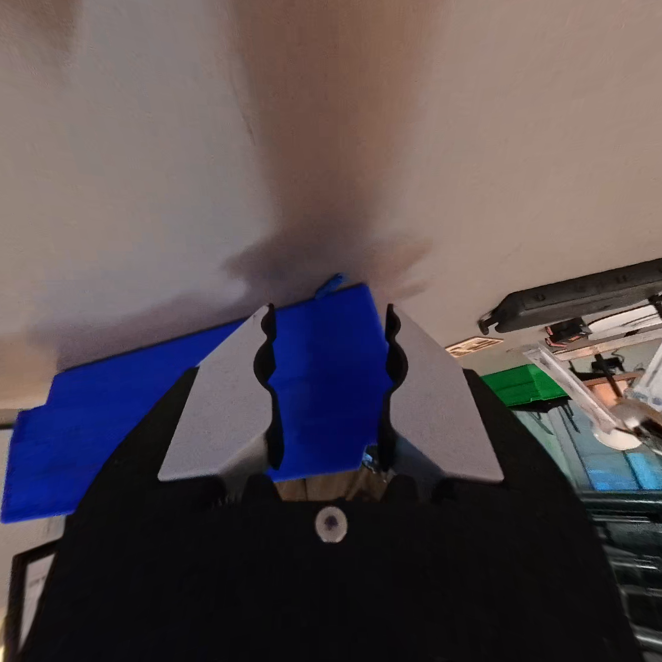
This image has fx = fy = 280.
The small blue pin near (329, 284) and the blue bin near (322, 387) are 6.1 centimeters apart.
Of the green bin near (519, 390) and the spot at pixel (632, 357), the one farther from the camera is the spot at pixel (632, 357).
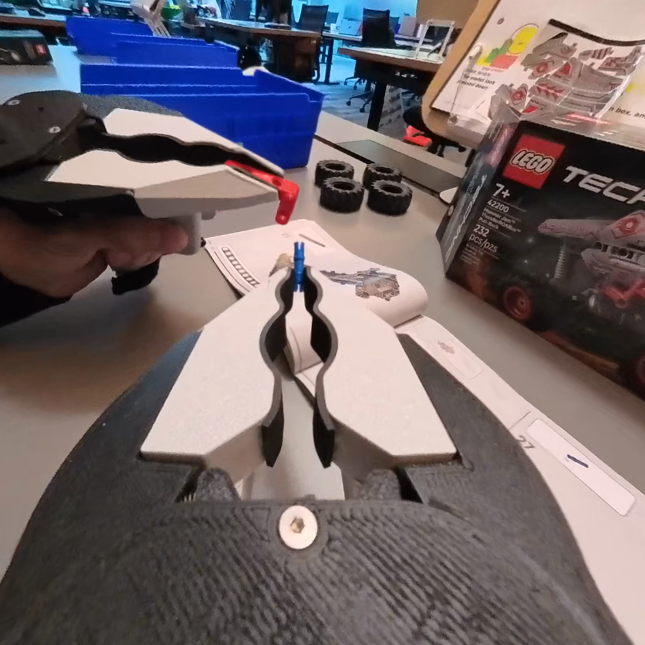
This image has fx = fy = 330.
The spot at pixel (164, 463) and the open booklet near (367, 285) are 21.3 centimeters apart.
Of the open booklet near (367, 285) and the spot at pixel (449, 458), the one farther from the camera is the open booklet near (367, 285).
